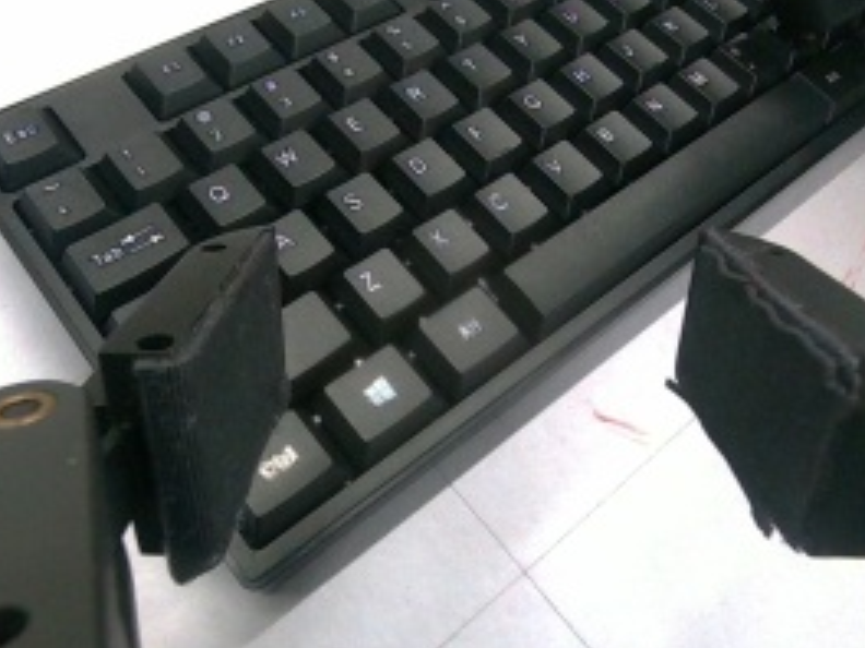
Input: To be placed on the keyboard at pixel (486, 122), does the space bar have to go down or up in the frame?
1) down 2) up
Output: 2) up
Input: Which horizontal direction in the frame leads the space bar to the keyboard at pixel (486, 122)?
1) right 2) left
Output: 2) left
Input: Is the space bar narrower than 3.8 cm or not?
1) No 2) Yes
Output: 2) Yes
